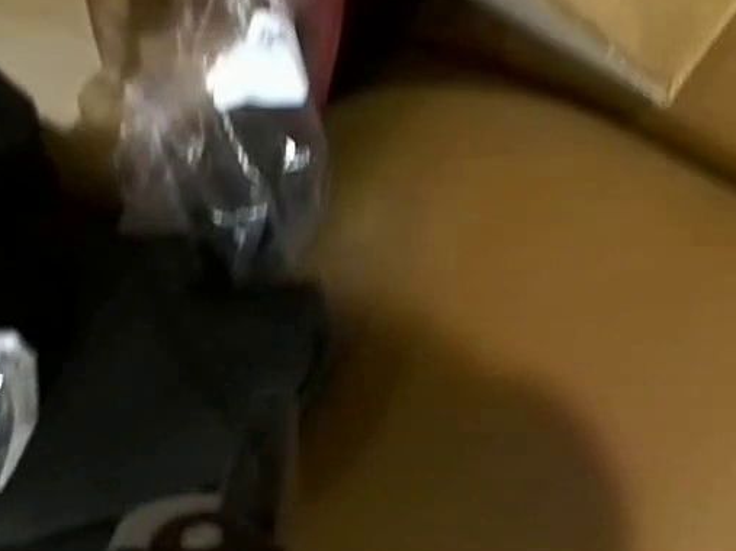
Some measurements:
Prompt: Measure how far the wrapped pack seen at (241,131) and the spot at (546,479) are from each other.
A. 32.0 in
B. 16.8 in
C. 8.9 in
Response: C. 8.9 in

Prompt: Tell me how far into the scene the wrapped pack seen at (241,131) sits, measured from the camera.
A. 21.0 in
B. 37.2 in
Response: A. 21.0 in

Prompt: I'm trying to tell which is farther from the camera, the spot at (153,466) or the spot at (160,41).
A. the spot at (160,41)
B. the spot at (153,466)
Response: A. the spot at (160,41)

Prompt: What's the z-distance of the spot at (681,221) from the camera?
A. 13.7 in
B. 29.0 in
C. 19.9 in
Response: C. 19.9 in

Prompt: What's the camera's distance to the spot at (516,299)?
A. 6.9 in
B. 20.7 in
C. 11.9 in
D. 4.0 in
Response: B. 20.7 in

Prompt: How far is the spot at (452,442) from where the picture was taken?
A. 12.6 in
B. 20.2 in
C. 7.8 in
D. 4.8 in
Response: B. 20.2 in

